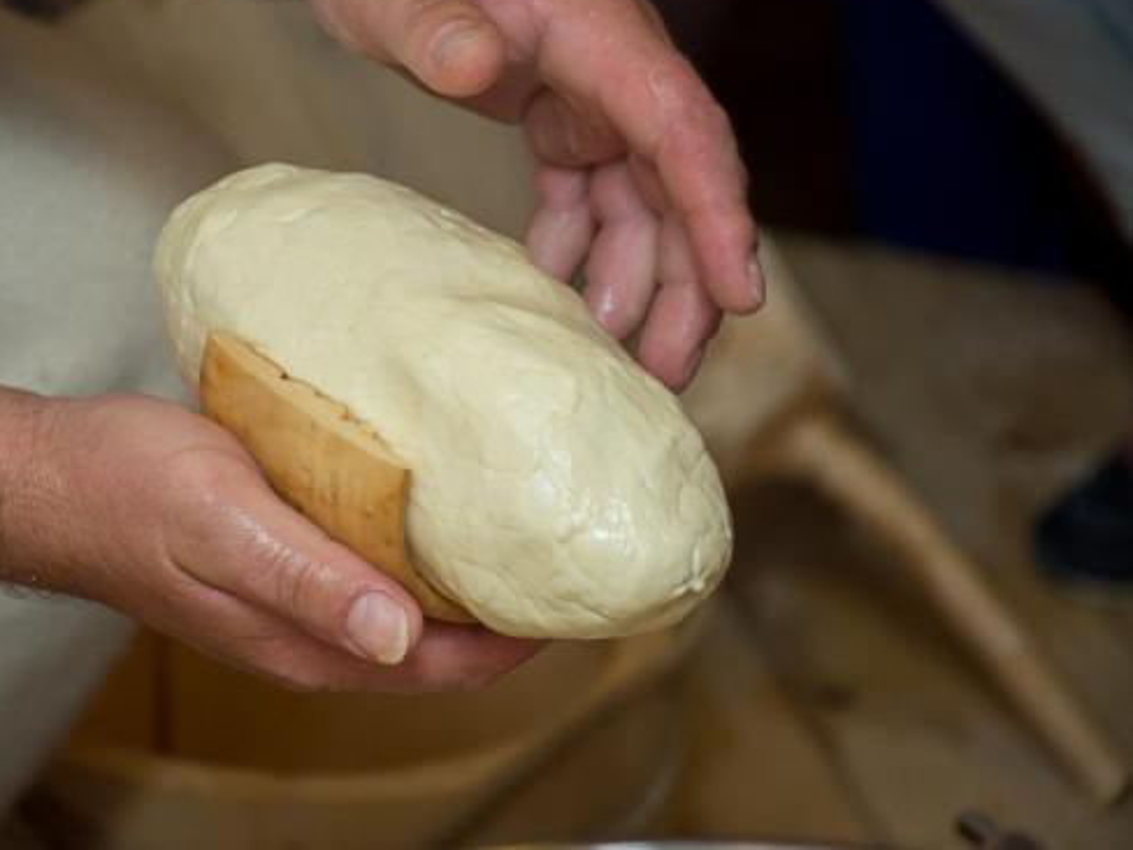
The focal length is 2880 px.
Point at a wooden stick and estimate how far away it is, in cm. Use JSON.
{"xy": [957, 593], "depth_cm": 132.5}
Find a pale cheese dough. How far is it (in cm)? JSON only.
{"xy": [463, 393], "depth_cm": 81.3}
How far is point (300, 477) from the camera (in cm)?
82.6
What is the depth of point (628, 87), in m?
0.896
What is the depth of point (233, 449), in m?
0.831
